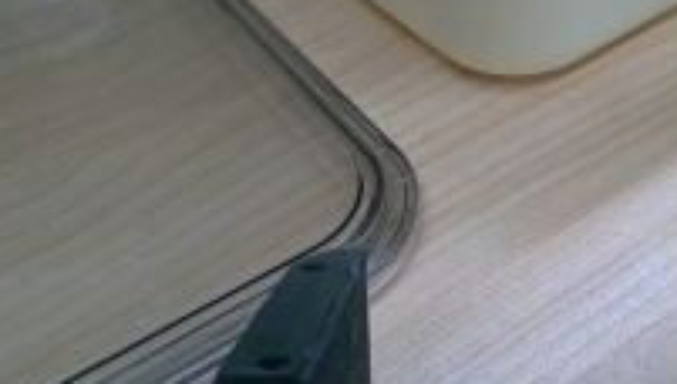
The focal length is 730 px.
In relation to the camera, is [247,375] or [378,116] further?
[378,116]

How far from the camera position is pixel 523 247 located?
0.149 m

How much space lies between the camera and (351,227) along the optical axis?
160 mm

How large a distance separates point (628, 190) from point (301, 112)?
8.4 centimetres

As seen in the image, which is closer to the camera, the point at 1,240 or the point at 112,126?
the point at 1,240

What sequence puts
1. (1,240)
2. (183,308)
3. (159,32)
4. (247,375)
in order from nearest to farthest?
(247,375) → (183,308) → (1,240) → (159,32)

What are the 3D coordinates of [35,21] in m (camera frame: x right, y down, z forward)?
(-0.090, -0.051, 0.247)

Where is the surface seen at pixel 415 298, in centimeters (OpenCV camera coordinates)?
(1.6, 2.1, 14.6)

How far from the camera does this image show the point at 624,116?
0.171 m

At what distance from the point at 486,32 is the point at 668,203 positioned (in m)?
0.060

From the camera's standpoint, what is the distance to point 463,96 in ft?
0.615

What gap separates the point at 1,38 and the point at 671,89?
195 mm

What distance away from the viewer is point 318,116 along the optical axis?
190mm

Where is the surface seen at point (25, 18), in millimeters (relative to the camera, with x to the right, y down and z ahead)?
(-94, -52, 249)

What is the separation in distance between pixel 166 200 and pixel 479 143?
0.243 ft

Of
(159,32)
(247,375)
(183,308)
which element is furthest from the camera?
(159,32)

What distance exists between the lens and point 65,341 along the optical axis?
0.508 ft

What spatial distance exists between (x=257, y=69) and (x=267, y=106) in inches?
0.69

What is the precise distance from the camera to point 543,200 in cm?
15.7

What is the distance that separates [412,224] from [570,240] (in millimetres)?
34

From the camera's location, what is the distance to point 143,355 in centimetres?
14.7

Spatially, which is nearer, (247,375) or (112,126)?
(247,375)

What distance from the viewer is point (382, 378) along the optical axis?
13.4 cm
